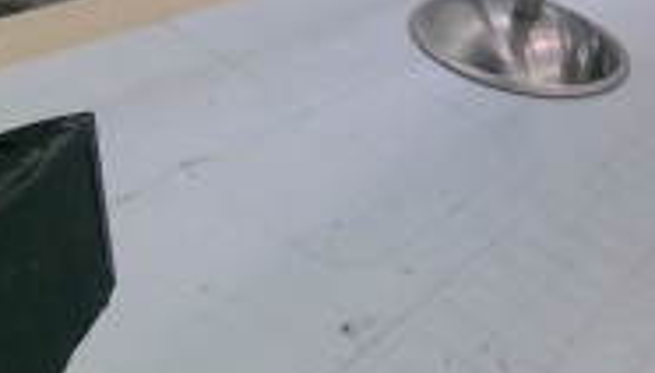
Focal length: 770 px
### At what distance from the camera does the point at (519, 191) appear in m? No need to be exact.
0.38

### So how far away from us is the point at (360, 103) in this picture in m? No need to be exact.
0.43

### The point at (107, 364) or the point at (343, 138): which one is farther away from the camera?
point at (343, 138)

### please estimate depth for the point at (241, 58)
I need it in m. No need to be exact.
0.45

